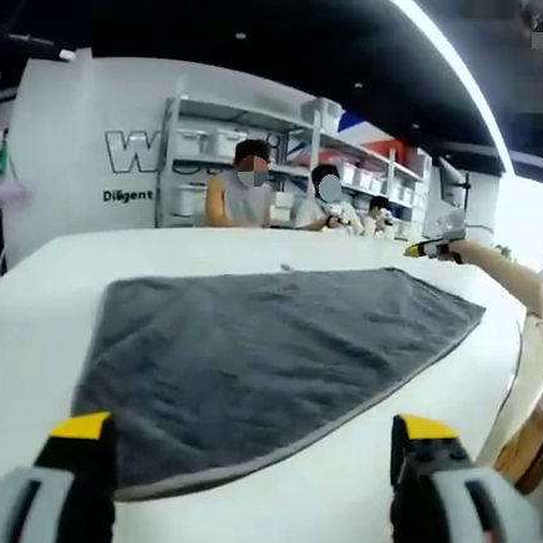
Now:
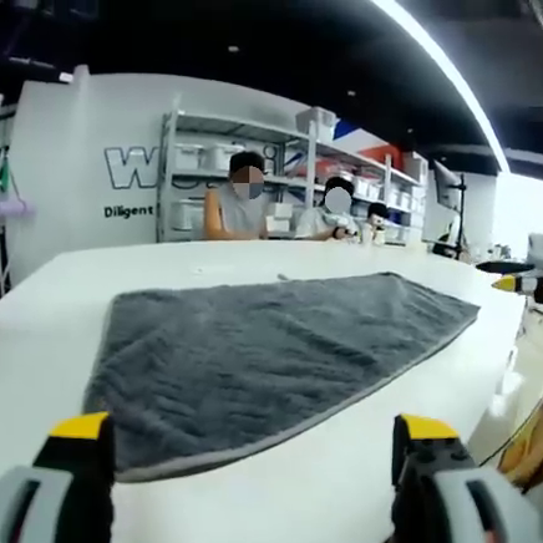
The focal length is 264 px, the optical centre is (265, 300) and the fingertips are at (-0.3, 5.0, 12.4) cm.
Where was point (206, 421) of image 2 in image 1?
[207, 429]
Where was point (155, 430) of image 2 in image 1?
[151, 440]
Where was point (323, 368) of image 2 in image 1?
[333, 369]
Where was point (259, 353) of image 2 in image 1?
[264, 350]
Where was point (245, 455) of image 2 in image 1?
[252, 470]
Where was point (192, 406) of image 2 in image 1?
[192, 411]
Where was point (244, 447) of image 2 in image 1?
[251, 461]
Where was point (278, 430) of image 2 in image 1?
[288, 441]
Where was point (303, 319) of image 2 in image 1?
[309, 314]
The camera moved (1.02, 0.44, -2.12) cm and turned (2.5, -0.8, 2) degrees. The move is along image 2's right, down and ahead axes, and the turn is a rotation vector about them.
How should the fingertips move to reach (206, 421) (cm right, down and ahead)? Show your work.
Match in image 1: (207, 429)
Lens distortion: significant, but it mostly cancels in the depth
Corrected for the turn = (207, 429) rotated by (-2.5, 0.8, -2) degrees = (214, 445)
Disparity in y = 445 - 421 = 24 px
Pixels from centre = 445 - 300 = 145 px
Depth = (focal length * move down - pixels from centre * move ahead) / disparity = (264 * 0.44 - 145 * (-2.12)) / 24 = (116.16 - (-307.4)) / 24 = 423.56 / 24 = 17.6 cm
Right of the camera ~ -4.3 cm
Down from the camera ~ 8.9 cm
From the fingertips = (right, down, depth) - fingertips = (-4.3, 8.9, 17.6) - (-0.3, 5.0, 12.4) = (-4.0, 3.9, 5.2) cm
If I closed now, would that point be between the fingertips? no
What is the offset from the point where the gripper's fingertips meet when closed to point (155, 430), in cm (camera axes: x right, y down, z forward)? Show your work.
Match in image 1: (151, 440)
Lens distortion: too large to triangulate
Depth by eye ~ 14.8 cm
Right of the camera ~ -7.3 cm
Down from the camera ~ 8.6 cm
From the fingertips = (right, down, depth) - fingertips = (-7.3, 8.6, 14.8) - (-0.3, 5.0, 12.4) = (-7.0, 3.6, 2.4) cm
If I closed now, would that point be between the fingertips? no
